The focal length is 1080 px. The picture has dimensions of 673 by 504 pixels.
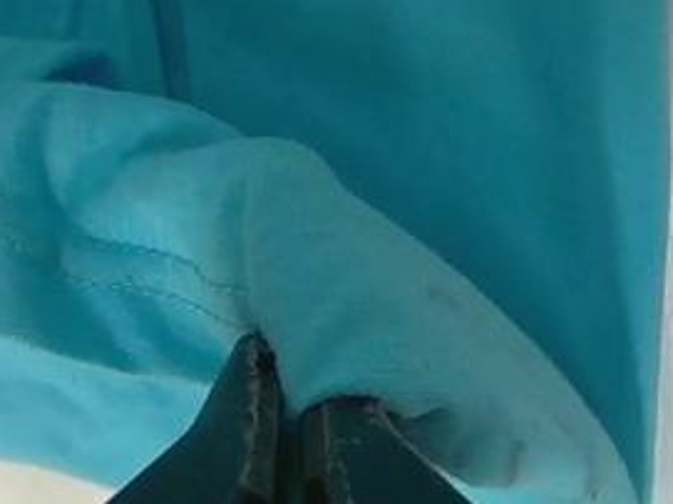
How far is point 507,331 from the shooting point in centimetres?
16.7

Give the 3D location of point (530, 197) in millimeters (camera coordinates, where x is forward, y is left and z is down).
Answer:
(195, -35, -11)

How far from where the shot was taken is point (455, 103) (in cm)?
19.1

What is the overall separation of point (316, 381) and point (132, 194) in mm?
50

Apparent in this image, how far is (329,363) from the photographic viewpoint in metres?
0.12

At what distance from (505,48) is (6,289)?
94mm

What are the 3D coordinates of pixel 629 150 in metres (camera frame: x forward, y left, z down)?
(0.190, -0.052, -0.019)

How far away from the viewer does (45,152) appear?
0.534 feet

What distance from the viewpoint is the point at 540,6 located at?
7.19 inches

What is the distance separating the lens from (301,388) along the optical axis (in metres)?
0.12

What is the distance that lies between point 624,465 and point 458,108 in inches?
3.16

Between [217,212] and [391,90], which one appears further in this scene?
[391,90]

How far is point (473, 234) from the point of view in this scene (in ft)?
0.65

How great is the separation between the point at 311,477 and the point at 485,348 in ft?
0.22

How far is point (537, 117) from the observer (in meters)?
0.19

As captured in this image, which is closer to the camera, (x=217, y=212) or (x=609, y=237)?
(x=217, y=212)

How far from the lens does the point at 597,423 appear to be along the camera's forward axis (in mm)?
199

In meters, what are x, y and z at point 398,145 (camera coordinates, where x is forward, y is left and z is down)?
(0.196, -0.011, -0.020)
